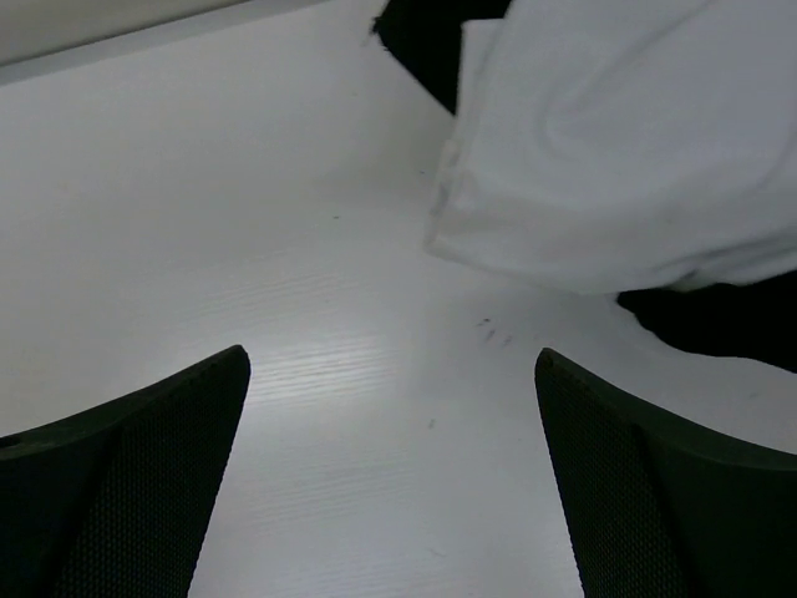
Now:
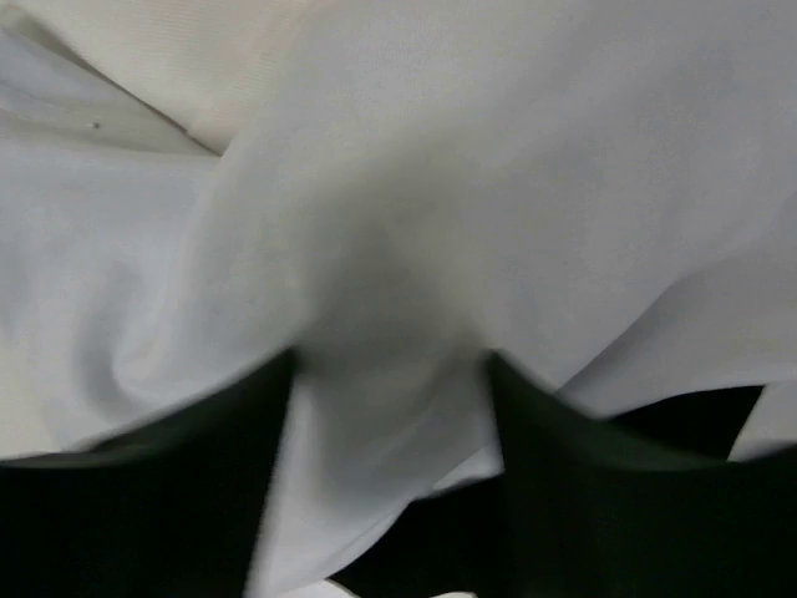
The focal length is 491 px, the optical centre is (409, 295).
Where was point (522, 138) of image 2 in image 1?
out of view
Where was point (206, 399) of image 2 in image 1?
on the gripper
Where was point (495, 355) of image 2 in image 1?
on the gripper
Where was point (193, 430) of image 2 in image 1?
on the gripper
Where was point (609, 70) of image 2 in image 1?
out of view
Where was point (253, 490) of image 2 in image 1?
on the gripper
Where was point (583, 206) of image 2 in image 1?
out of view
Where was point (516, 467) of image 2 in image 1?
on the gripper
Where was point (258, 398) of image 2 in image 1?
on the gripper
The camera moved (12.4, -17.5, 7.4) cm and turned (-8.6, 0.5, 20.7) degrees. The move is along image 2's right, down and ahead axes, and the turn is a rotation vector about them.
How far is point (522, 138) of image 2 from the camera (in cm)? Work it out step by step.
Match in image 1: out of view, so can't triangulate
Estimated depth ≈ 12.8 cm
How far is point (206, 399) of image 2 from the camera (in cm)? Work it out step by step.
Match in image 1: it moves with the camera, so can't triangulate
Estimated depth ≈ 10.1 cm
